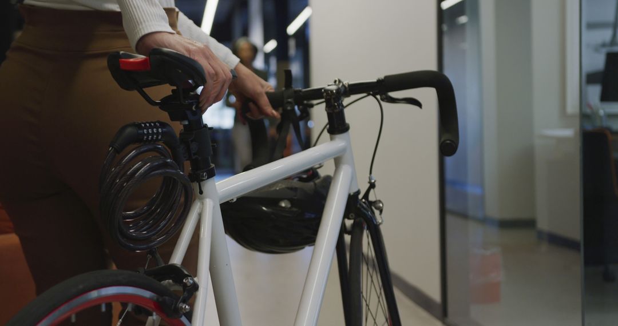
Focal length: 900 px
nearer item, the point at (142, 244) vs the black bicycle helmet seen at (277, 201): the point at (142, 244)
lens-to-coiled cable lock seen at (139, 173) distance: 1.12 m
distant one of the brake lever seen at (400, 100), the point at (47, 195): the brake lever seen at (400, 100)
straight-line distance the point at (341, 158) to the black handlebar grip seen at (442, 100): 0.21 m
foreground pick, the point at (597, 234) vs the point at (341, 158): the point at (341, 158)
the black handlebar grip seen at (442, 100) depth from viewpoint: 1.53 m
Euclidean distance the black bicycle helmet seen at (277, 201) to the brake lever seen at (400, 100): 0.28 m
